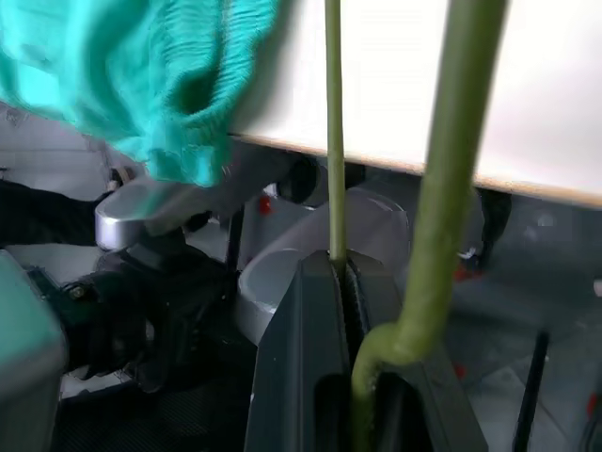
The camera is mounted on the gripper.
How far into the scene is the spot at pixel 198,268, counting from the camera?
331 mm.
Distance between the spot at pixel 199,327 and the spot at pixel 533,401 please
840 mm.
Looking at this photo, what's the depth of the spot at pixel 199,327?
310 mm.
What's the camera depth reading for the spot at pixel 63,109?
226 mm.
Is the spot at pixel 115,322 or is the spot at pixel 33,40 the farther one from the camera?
The spot at pixel 115,322.
